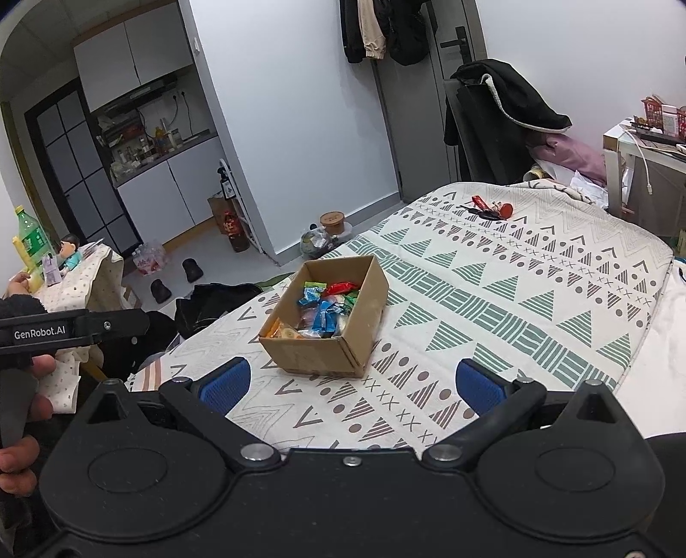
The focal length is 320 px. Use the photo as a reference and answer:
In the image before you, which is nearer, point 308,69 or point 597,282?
point 597,282

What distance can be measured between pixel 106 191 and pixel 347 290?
10.140 feet

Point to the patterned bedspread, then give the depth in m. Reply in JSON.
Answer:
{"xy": [515, 301], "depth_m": 0.510}

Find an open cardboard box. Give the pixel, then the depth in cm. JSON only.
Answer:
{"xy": [317, 356], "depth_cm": 46.2}

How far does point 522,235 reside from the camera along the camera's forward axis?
66.1 centimetres

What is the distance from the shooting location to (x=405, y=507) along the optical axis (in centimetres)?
4.2

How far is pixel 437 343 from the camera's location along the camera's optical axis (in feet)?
1.601

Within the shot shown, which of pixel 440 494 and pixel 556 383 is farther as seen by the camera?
pixel 556 383

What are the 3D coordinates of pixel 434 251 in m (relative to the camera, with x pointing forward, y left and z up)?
(0.706, -0.186, 0.067)

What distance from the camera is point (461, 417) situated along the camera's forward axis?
36.9 cm

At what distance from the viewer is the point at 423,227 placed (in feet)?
2.617

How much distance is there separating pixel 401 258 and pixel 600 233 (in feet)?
1.608

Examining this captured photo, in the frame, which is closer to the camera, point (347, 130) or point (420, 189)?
point (347, 130)

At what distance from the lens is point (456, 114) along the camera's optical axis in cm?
91.5

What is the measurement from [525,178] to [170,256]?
98.99 inches

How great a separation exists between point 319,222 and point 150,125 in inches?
84.28

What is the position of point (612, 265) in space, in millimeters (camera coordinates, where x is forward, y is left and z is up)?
(487, -524, 32)

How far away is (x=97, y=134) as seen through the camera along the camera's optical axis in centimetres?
202.9

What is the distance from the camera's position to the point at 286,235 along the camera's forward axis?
5.728 feet
